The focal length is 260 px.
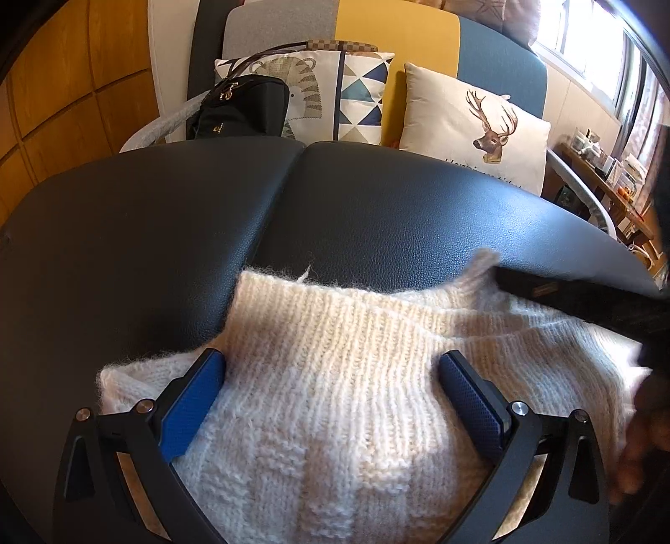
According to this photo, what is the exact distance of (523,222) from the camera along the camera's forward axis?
235 millimetres

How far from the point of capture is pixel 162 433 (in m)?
0.05

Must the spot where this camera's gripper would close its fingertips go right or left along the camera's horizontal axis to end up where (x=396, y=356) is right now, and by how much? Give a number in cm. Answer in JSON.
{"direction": "right", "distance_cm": 2.9}

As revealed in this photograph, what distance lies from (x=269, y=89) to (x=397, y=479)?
65.1 centimetres

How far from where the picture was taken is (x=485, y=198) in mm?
253

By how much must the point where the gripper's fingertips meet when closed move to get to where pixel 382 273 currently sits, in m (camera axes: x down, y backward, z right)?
(-0.040, -0.043, 0.036)

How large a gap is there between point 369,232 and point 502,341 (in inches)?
4.96

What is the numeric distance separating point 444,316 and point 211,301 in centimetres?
13.5

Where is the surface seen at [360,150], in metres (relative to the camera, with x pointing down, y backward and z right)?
(-0.162, -0.291, 0.038)

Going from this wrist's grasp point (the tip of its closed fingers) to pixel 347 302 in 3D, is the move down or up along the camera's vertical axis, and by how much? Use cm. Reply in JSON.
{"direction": "up", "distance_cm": 2.5}

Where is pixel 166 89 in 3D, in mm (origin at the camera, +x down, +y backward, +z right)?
(-941, -811, -800)

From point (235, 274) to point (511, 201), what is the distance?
324 mm

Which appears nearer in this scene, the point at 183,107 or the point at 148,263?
the point at 148,263

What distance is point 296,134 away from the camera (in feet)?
1.98

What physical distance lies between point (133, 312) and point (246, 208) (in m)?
0.12

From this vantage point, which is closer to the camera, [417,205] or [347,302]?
[347,302]

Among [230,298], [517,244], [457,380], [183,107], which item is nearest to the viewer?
[457,380]

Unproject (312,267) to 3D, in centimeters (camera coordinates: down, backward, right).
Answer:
(-0.9, -17.3, -1.2)

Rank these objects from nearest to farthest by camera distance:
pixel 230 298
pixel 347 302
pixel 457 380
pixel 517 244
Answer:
pixel 457 380, pixel 347 302, pixel 230 298, pixel 517 244

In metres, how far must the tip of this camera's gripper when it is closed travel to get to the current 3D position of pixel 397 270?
0.08

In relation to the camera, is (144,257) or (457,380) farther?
(144,257)

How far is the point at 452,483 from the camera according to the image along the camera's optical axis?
64 millimetres

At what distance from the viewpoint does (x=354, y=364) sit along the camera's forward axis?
10.1 cm

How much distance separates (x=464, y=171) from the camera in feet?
0.95

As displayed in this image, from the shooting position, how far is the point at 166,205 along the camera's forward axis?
208 mm

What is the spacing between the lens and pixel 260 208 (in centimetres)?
20.8

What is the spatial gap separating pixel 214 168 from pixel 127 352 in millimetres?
212
